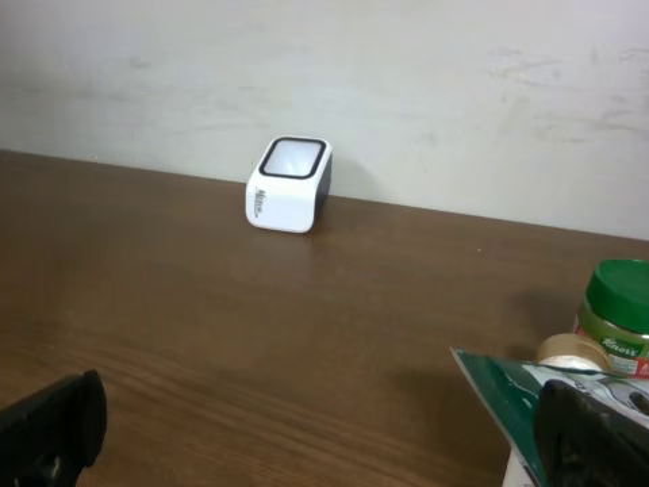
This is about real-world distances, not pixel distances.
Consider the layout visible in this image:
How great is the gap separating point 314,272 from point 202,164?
1.146ft

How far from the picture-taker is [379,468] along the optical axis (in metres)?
0.272

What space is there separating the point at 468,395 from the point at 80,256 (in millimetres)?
432

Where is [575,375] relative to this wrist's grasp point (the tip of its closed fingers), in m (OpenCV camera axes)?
(0.149, 0.042, 0.163)

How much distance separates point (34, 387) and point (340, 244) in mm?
332

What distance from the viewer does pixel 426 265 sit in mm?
490

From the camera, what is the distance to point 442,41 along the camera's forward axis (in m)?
0.528

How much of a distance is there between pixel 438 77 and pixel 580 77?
0.512ft

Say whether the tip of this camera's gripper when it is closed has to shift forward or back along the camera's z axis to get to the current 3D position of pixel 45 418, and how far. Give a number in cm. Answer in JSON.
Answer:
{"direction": "back", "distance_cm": 1.9}

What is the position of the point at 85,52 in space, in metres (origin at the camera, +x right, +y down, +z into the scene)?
(-0.385, -0.309, 0.690)

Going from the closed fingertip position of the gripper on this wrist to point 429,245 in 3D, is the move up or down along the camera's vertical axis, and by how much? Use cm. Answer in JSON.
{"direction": "up", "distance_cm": 3.2}

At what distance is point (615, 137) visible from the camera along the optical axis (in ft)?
1.696

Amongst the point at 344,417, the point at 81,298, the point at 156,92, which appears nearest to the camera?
the point at 344,417

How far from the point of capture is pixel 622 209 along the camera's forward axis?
548 millimetres

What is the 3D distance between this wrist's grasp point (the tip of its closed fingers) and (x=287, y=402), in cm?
23.7

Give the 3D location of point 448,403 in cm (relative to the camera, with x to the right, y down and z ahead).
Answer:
(8.9, 11.5, 31.8)

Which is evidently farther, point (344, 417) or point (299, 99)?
point (299, 99)

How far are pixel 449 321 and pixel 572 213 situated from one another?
0.285 meters

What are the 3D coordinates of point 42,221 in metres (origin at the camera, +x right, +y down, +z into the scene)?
(-0.377, -0.030, 0.570)

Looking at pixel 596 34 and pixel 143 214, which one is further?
pixel 143 214

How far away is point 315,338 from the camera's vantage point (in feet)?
1.238

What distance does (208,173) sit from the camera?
72.0cm

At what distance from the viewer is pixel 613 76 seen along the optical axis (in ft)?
1.611

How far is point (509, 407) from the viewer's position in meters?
0.206

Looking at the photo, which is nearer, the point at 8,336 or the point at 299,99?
the point at 8,336

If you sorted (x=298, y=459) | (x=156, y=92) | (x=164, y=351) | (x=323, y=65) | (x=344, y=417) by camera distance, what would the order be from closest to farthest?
1. (x=298, y=459)
2. (x=344, y=417)
3. (x=164, y=351)
4. (x=323, y=65)
5. (x=156, y=92)

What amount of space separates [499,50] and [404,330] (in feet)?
1.154
